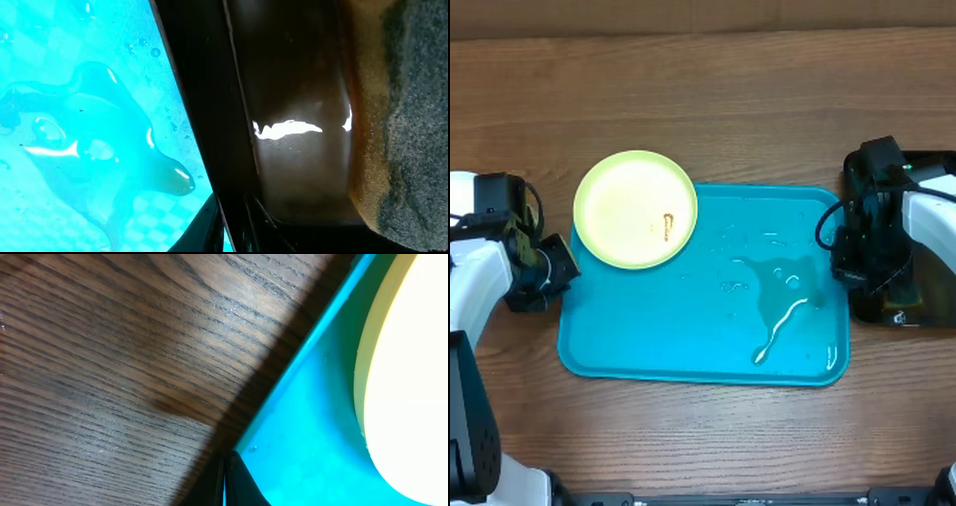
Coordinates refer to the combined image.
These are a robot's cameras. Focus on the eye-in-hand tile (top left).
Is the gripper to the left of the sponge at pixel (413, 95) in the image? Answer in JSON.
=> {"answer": true}
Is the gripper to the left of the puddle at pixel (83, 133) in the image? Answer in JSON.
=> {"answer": false}
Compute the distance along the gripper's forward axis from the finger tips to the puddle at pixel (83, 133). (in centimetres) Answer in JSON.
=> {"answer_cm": 3.7}
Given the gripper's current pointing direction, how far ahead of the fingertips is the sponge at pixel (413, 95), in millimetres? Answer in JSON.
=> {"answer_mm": 8}
